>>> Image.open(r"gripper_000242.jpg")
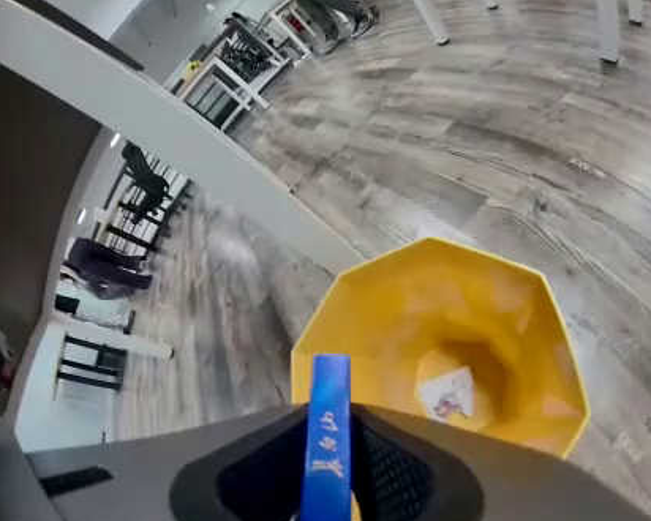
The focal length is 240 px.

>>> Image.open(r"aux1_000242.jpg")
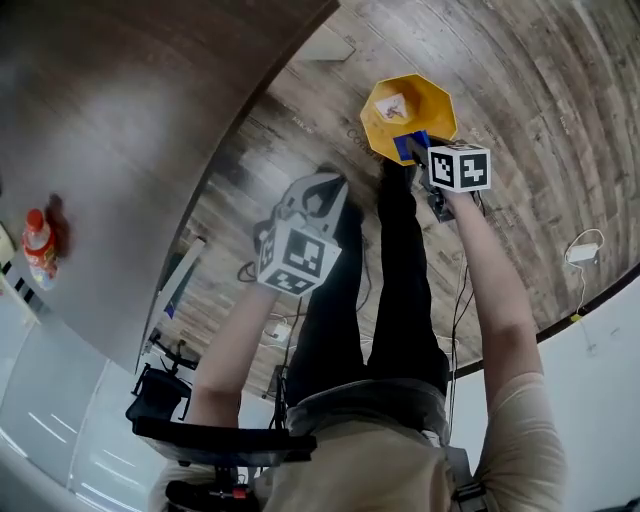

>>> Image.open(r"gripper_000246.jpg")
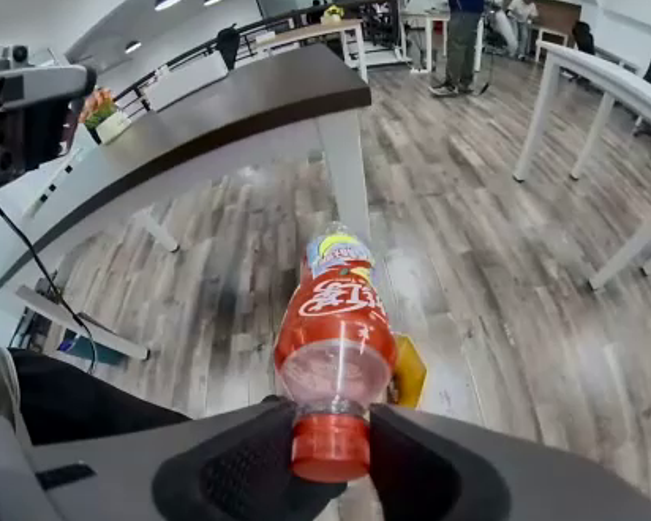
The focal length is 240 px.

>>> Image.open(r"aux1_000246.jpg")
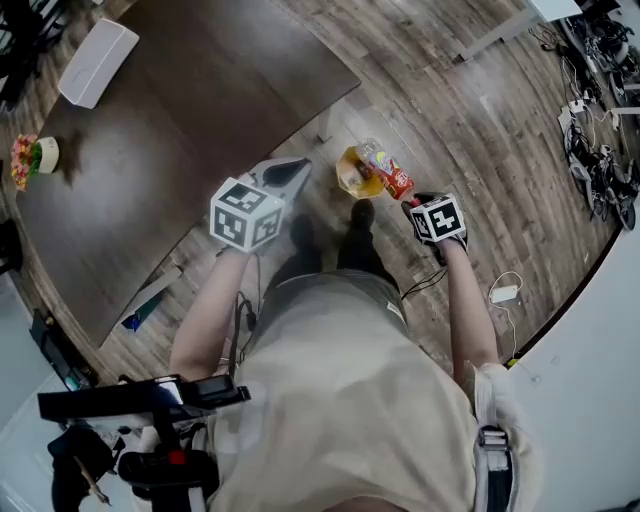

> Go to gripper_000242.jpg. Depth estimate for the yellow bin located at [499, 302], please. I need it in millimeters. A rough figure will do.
185 mm
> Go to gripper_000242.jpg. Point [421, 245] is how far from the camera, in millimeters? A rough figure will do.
196 mm
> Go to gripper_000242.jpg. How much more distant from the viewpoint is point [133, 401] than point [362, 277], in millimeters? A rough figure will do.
1178 mm
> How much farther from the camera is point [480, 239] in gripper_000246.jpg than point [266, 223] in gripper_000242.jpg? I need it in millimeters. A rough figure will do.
714 mm
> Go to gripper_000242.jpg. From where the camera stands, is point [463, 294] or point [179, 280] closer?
point [463, 294]
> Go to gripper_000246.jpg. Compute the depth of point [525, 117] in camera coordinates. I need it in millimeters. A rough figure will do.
1646 mm
